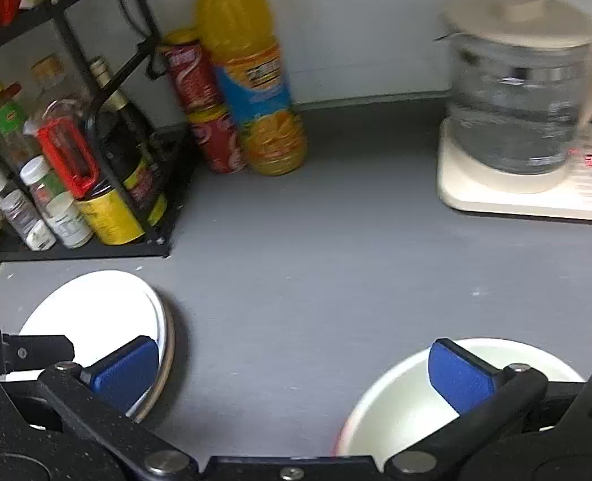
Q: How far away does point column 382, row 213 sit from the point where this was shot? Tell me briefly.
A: It's about 445 mm away.
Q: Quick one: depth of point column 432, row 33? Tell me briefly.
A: Depth: 443 mm.
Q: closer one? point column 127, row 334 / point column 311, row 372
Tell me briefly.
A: Point column 311, row 372 is closer.
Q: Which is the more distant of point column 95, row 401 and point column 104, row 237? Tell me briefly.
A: point column 104, row 237
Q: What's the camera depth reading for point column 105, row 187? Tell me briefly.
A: Looks like 416 mm.
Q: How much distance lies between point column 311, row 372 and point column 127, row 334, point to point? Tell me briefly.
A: About 195 mm, straight-line.
